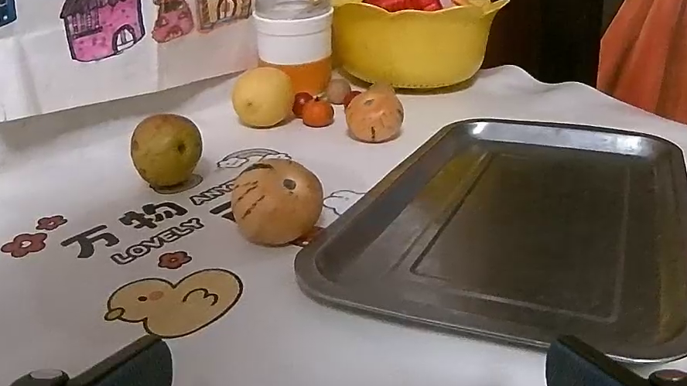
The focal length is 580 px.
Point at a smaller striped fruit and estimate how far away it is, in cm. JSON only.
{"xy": [374, 112], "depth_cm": 47.3}
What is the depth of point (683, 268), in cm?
26.9
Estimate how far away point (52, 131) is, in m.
0.449
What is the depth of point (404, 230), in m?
0.351
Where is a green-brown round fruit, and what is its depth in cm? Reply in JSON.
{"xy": [167, 149], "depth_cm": 37.5}
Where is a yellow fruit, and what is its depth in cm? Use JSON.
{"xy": [261, 97], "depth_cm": 50.4}
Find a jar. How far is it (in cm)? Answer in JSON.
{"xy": [295, 41], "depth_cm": 56.1}
